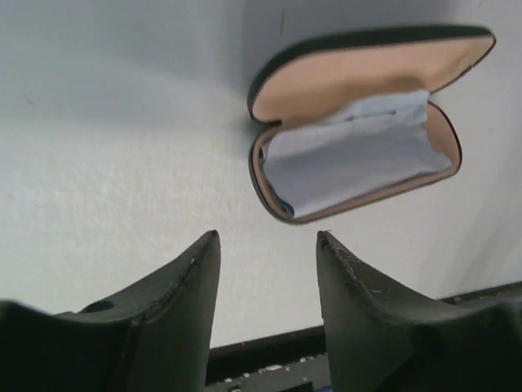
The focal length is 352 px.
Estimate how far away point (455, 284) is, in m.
0.443
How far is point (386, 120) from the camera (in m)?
0.243
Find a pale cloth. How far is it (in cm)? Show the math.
Position in the image: (351, 159)
Endpoints: (339, 112), (365, 193)
Size in pixels = sqrt((365 - 339)^2 + (193 - 112)^2) = 85 px
Physical size: about 5.5 cm
Distance = focal length * physical size / size in pixels = 352 * 5.5 / 85 = 22.8 cm
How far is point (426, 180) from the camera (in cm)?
23.6
